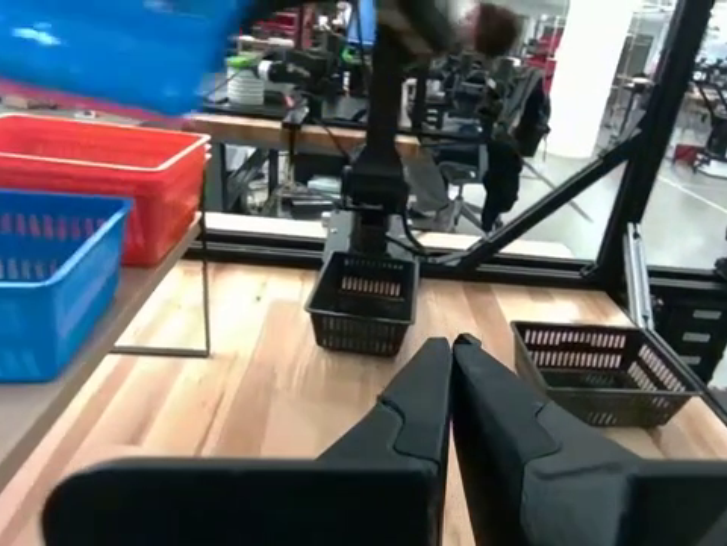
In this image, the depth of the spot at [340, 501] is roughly 3.4cm.
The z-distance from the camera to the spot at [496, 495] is 6.9cm.
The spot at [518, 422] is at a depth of 6.5cm.
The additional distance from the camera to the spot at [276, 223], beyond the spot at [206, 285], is 22.3cm.
